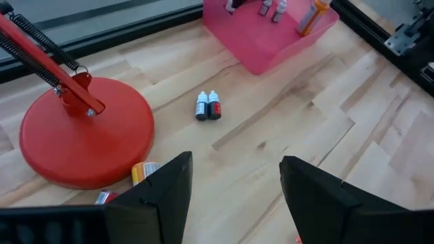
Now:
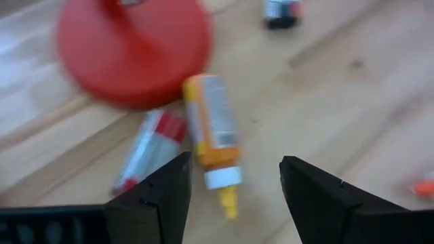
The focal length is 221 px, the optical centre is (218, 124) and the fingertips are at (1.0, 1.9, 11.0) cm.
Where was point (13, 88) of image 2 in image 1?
out of view
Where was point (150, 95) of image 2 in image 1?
[102, 178]
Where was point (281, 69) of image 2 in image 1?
[207, 151]
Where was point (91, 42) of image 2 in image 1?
[54, 138]
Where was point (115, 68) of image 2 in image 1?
[73, 158]
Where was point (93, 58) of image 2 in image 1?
[54, 151]
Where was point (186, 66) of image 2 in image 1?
[136, 153]
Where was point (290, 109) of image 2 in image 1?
[214, 182]
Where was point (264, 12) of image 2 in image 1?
[194, 111]
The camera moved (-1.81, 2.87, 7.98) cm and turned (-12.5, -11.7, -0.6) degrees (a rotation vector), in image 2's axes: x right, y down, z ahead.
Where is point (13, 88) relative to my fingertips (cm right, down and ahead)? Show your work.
In image 1: out of view, so can't triangulate
Depth: about 20.6 cm
Right of the camera: about -19.4 cm
Down from the camera: about -3.4 cm
Offset = (right, down, depth) - fingertips = (-19.4, -3.4, 20.6) - (1.0, 1.9, 11.0) = (-20.4, -5.3, 9.6) cm
If I closed now, would that point be between the fingertips? no
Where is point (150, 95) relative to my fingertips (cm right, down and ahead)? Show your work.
In image 1: (102, 178)
Lens distortion: small
Corrected for the turn = (102, 178) rotated by (12.5, 11.7, 0.6) degrees = (157, 126)
Parallax in y = 126 - 95 = 31 px
Pixels from centre = 126 - 124 = 2 px
Depth = (focal length * move down - pixels from centre * move ahead) / parallax = (221 * 2.87 - 2 * 7.98) / 31 = (634.27 - 15.96) / 31 = 618.31 / 31 = 19.9 cm
Right of the camera = (x - centre x) * depth / focal length = (150 - 218) * 19.9 / 221 = -6.1 cm
Down from the camera = (y - centre y) * depth / focal length = (95 - 124) * 19.9 / 221 = -2.6 cm
Offset = (right, down, depth) - fingertips = (-6.1, -2.6, 19.9) - (1.0, 1.9, 11.0) = (-7.1, -4.5, 8.9) cm
If I closed now, would that point be between the fingertips? no
